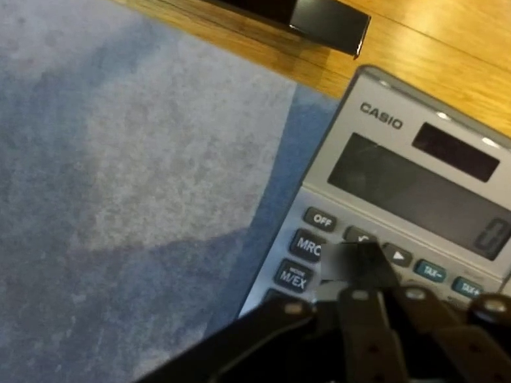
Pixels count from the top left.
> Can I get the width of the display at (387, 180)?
0.9 inches
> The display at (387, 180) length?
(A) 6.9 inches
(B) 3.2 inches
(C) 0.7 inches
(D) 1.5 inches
B
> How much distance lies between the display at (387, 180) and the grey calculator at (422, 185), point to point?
0.6 inches
